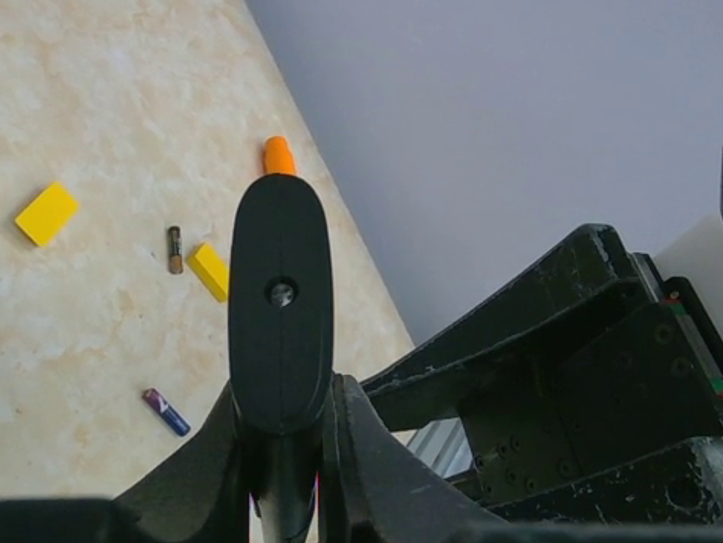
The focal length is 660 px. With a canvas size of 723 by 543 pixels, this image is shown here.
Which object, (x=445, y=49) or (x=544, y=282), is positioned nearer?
(x=544, y=282)

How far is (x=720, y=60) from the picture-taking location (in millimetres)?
730

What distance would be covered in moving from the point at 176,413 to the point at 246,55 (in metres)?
0.487

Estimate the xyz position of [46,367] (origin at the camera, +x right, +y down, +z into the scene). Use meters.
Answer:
(-0.203, 0.062, 0.404)

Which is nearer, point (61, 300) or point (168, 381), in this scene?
point (61, 300)

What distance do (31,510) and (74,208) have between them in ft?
1.528

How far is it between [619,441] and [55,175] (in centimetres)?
42.7

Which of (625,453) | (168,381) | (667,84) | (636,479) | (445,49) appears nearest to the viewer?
(636,479)

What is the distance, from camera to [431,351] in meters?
0.211

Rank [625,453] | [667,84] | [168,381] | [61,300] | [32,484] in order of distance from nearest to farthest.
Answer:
[625,453] → [32,484] → [61,300] → [168,381] → [667,84]

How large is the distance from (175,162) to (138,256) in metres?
0.122

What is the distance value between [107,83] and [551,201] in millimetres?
525

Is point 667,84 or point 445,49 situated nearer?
point 667,84

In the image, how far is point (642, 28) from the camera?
2.454 ft

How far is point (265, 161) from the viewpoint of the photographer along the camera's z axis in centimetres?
73.2

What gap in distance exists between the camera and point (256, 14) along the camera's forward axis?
0.906 meters

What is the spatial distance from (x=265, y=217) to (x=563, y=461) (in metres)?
0.155

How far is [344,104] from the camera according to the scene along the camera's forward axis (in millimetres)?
889

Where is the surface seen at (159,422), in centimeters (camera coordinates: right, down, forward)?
(-14.8, 11.1, 46.6)

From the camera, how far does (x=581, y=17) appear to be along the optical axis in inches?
30.22

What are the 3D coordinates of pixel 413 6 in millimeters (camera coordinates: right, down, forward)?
(60, -322, 830)

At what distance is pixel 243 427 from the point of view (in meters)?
0.093

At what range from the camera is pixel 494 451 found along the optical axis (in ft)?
0.786
